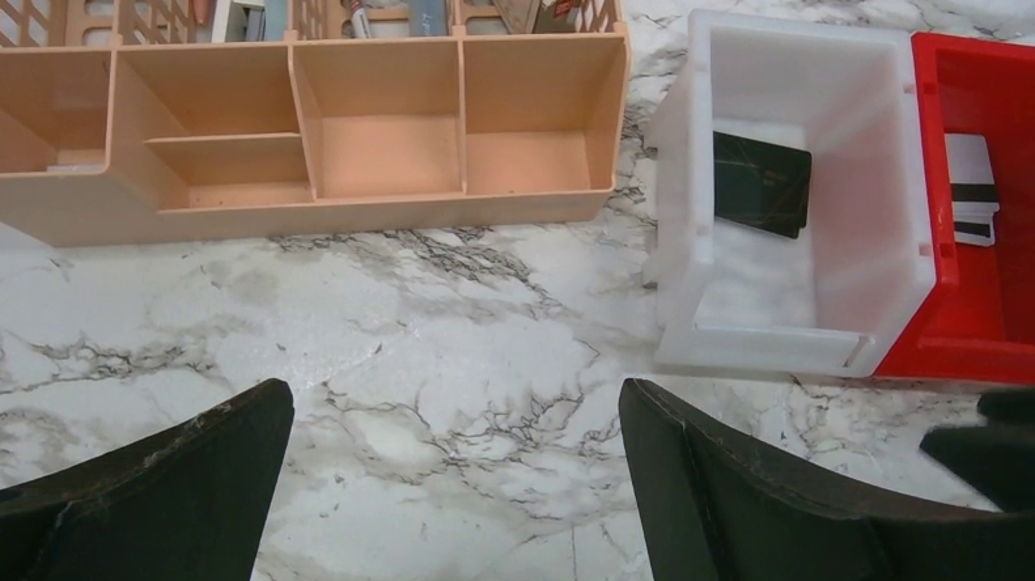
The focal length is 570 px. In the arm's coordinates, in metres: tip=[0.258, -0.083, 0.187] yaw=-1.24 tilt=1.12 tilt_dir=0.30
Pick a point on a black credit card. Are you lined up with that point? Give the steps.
Black credit card: pixel (760, 183)
Spot straight below the gripper: (450, 429)
Error right in the image ≈ 0.192 m
Error up in the image ≈ 0.151 m
Image right, in the arm's axes = (cos(yaw), sin(yaw)) = (cos(-1.24), sin(-1.24)) = (0.325, -0.946)
Image up, in the arm's axes = (-sin(yaw), cos(yaw)) = (0.946, 0.325)
Move = error right × image right + error up × image up = 0.192 × (0.325, -0.946) + 0.151 × (0.946, 0.325) = (0.205, -0.133) m
Goal = tip + move = (0.258, -0.083) + (0.205, -0.133) = (0.463, -0.216) m
Distance to move = √(0.205² + (-0.133)²) = 0.244 m
Lined up (within 0.02 m)? 0.244 ≥ 0.02, so no
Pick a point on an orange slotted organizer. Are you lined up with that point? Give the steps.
Orange slotted organizer: pixel (279, 144)
Spot straight below the gripper: (450, 429)
Error right in the image ≈ -0.090 m
Error up in the image ≈ 0.140 m
Image right, in the arm's axes = (cos(yaw), sin(yaw)) = (cos(-1.24), sin(-1.24)) = (0.325, -0.946)
Image up, in the arm's axes = (-sin(yaw), cos(yaw)) = (0.946, 0.325)
Move = error right × image right + error up × image up = -0.090 × (0.325, -0.946) + 0.140 × (0.946, 0.325) = (0.103, 0.131) m
Goal = tip + move = (0.258, -0.083) + (0.103, 0.131) = (0.361, 0.048) m
Distance to move = √(0.103² + 0.131²) = 0.167 m
Lined up (within 0.02 m)? 0.167 ≥ 0.02, so no
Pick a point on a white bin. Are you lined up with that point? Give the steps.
White bin: pixel (671, 314)
Spot straight below the gripper: (450, 429)
Error right in the image ≈ 0.112 m
Error up in the image ≈ 0.055 m
Image right, in the arm's axes = (cos(yaw), sin(yaw)) = (cos(-1.24), sin(-1.24)) = (0.325, -0.946)
Image up, in the arm's axes = (-sin(yaw), cos(yaw)) = (0.946, 0.325)
Move = error right × image right + error up × image up = 0.112 × (0.325, -0.946) + 0.055 × (0.946, 0.325) = (0.088, -0.088) m
Goal = tip + move = (0.258, -0.083) + (0.088, -0.088) = (0.346, -0.171) m
Distance to move = √(0.088² + (-0.088)²) = 0.124 m
Lined up (within 0.02 m)? 0.124 ≥ 0.02, so no
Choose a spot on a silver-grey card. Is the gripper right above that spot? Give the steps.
Silver-grey card: pixel (972, 183)
Spot straight below the gripper: (450, 429)
Error right in the image ≈ 0.333 m
Error up in the image ≈ 0.154 m
Image right, in the arm's axes = (cos(yaw), sin(yaw)) = (cos(-1.24), sin(-1.24)) = (0.325, -0.946)
Image up, in the arm's axes = (-sin(yaw), cos(yaw)) = (0.946, 0.325)
Move = error right × image right + error up × image up = 0.333 × (0.325, -0.946) + 0.154 × (0.946, 0.325) = (0.254, -0.265) m
Goal = tip + move = (0.258, -0.083) + (0.254, -0.265) = (0.512, -0.348) m
Distance to move = √(0.254² + (-0.265)²) = 0.367 m
Lined up (within 0.02 m)? 0.367 ≥ 0.02, so no
